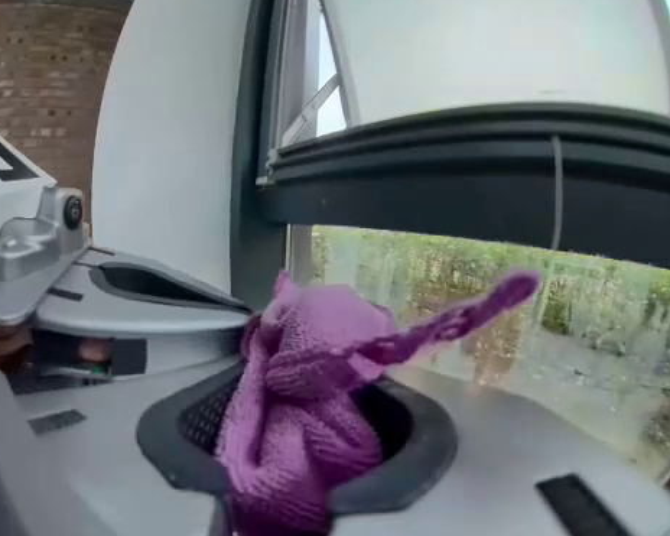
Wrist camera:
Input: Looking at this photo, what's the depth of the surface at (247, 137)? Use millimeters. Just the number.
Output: 352
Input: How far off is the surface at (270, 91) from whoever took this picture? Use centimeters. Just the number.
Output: 32.8
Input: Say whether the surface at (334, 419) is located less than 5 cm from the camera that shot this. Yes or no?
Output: no
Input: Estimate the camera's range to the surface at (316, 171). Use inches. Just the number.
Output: 11.9
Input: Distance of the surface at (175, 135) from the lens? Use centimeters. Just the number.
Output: 26.8
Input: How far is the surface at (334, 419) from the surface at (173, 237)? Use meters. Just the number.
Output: 0.395
